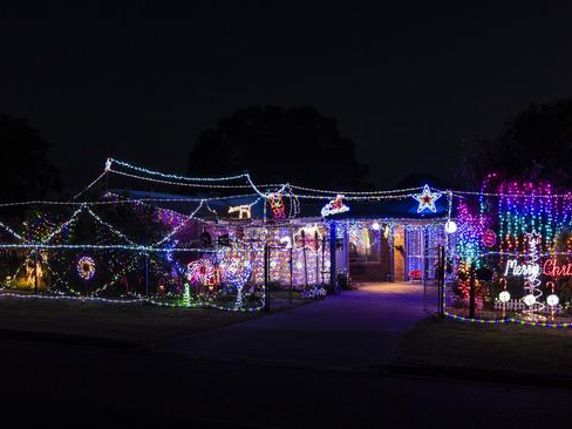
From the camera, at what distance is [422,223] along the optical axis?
24.3m

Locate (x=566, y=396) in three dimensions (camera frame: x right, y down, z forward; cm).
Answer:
(333, 216, 823)

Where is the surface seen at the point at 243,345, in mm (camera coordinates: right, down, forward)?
(-726, 2222, 11909)

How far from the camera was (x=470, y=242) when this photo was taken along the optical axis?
57.9ft

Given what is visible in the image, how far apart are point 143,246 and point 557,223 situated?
1079cm

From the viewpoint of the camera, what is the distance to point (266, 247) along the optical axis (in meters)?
16.1

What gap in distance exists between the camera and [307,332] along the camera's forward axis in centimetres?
1317

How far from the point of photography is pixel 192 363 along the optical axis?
10611 millimetres

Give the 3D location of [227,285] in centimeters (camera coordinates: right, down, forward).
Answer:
(-161, 197, 1943)

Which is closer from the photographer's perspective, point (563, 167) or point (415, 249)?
point (563, 167)

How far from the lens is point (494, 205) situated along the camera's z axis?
59.8 feet

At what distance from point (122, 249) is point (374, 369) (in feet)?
38.8

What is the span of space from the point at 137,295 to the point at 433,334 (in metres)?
10.1

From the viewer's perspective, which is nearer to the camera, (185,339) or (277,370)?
(277,370)

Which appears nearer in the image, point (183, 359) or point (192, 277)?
point (183, 359)

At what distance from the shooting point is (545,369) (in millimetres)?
9317

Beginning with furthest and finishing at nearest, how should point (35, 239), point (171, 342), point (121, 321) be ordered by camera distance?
point (35, 239)
point (121, 321)
point (171, 342)

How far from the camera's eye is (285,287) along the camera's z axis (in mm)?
22006

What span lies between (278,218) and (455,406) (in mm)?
14666

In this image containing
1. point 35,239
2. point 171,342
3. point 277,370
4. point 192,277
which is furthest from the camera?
point 35,239

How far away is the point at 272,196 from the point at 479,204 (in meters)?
6.35

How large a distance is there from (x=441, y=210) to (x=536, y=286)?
281 inches

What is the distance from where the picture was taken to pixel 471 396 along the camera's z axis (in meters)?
8.19
